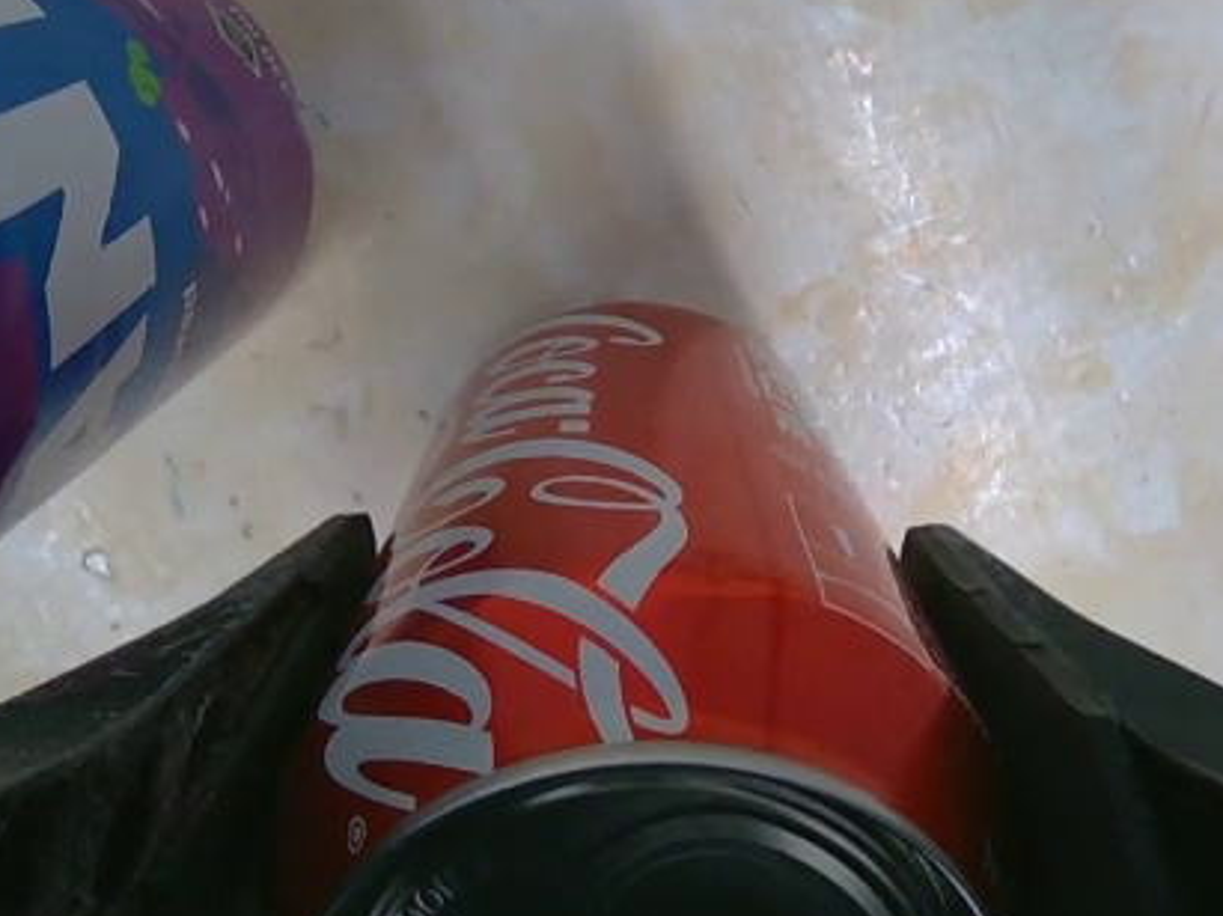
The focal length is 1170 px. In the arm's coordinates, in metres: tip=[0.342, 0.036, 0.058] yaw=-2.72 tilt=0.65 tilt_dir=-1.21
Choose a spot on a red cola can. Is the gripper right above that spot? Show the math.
Red cola can: pixel (638, 831)
Spot straight below the gripper: (652, 554)
Offset right in the image ≈ -0.003 m
Offset up in the image ≈ 0.007 m (measured in the arm's xy plane; from this camera angle, the point appears below the landing spot)
Image right, in the arm's axes = (cos(yaw), sin(yaw)) = (cos(-2.72), sin(-2.72)) = (-0.912, -0.409)
Image up, in the arm's axes = (-sin(yaw), cos(yaw)) = (0.409, -0.912)
Move = offset right * image right + offset up * image up = -0.003 * (-0.912, -0.409) + 0.007 * (0.409, -0.912) = (0.006, -0.005) m
New position = tip + move = (0.342, 0.036) + (0.006, -0.005) = (0.348, 0.031) m
Distance to move = sqrt(0.006^2 + (-0.005)^2) = 0.008 m
Lined up (within 0.02 m)? 0.008 < 0.02, so yes
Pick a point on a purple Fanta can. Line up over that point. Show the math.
Purple Fanta can: pixel (22, 156)
Spot straight below the gripper: (652, 554)
Offset right in the image ≈ -0.047 m
Offset up in the image ≈ 0.051 m
Image right, in the arm's axes = (cos(yaw), sin(yaw)) = (cos(-2.72), sin(-2.72)) = (-0.912, -0.409)
Image up, in the arm's axes = (-sin(yaw), cos(yaw)) = (0.409, -0.912)
Move = offset right * image right + offset up * image up = -0.047 * (-0.912, -0.409) + 0.051 * (0.409, -0.912) = (0.064, -0.027) m
New position = tip + move = (0.342, 0.036) + (0.064, -0.027) = (0.406, 0.009) m
Distance to move = sqrt(0.064^2 + (-0.027)^2) = 0.069 m
Lined up to begin with (within 0.02 m)? 0.069 >= 0.02, so no
